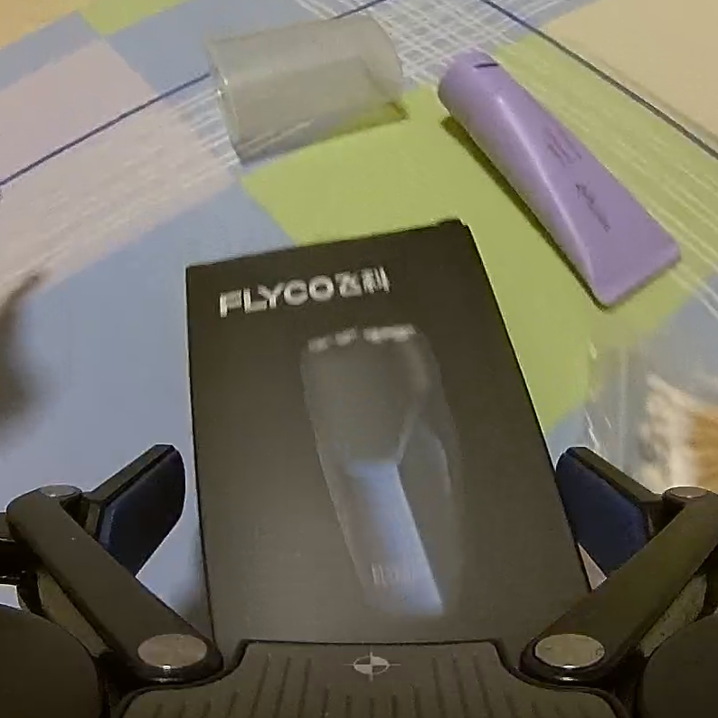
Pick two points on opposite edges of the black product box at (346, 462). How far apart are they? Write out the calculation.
Physical span ≈ 6.1 cm
Opposite edges: (198, 488), (540, 429)
Span in pixels = √((540 − 198)² + (488 − 429)²) = 347 px
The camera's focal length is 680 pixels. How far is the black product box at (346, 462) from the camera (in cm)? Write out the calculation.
Depth = focal length × physical span / span in pixels = 680 × 6.1 / 347 = 12.0 cm
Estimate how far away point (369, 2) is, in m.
0.326
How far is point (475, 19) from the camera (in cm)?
31.3
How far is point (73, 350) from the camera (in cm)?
20.5
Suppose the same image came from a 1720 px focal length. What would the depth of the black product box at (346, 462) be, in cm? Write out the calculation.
Depth = focal length × physical span / span in pixels = 1720 × 6.1 / 347 = 30.2 cm
